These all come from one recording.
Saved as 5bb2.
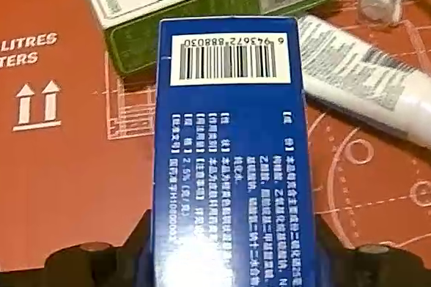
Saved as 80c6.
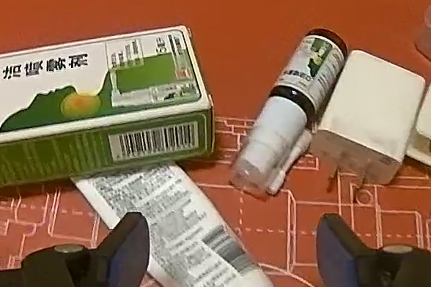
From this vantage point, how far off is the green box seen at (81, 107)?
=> approx. 8.6 inches
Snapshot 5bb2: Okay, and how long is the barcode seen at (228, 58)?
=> approx. 1.2 inches
